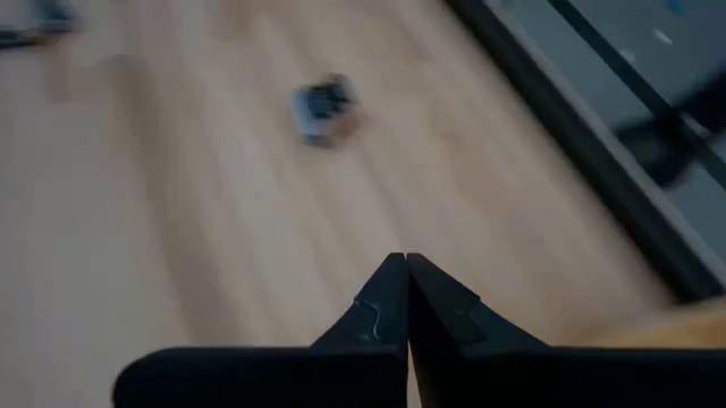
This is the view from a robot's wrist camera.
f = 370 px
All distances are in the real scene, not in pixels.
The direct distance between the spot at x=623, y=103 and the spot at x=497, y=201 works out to 136.9 cm.
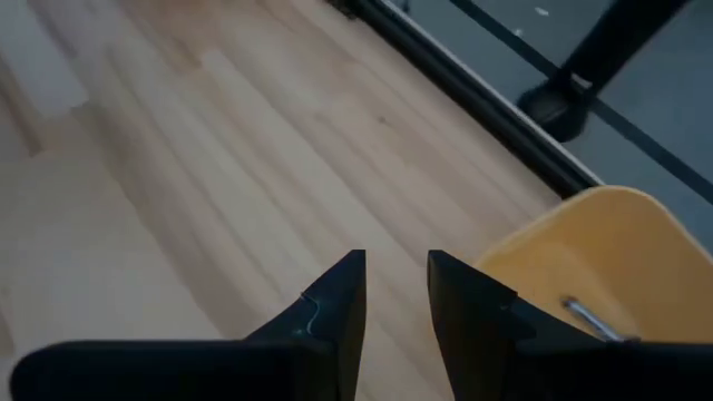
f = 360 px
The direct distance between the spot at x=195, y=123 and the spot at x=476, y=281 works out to 30.4 cm.
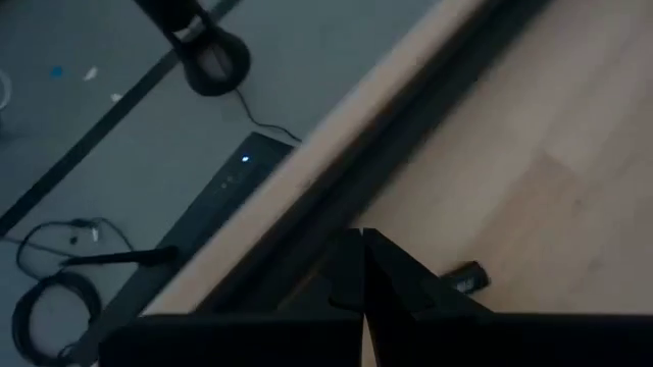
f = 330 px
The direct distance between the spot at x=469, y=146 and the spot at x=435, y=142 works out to 1.3 cm.
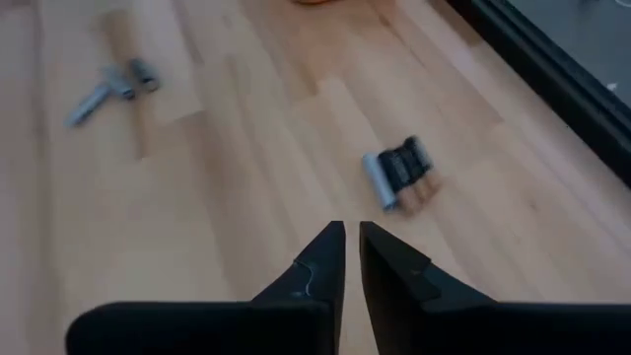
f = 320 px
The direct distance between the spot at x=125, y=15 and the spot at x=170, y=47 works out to 8.0 cm.
